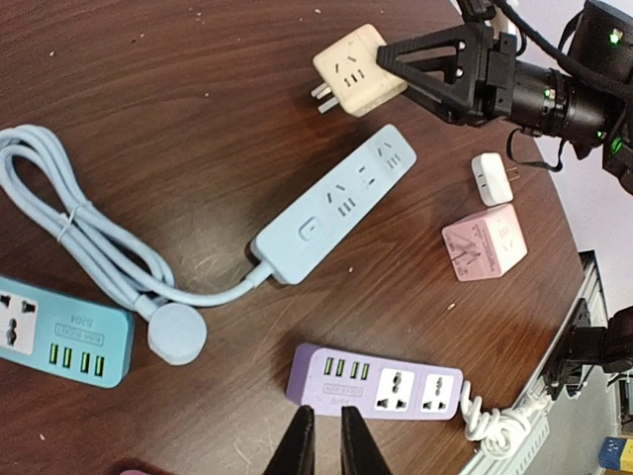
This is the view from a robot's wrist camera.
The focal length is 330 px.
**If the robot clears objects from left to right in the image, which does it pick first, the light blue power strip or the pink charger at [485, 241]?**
the light blue power strip

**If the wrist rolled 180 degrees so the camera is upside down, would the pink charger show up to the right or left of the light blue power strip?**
left

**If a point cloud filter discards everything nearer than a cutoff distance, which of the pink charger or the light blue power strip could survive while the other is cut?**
the pink charger

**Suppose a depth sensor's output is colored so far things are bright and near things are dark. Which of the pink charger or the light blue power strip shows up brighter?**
the pink charger

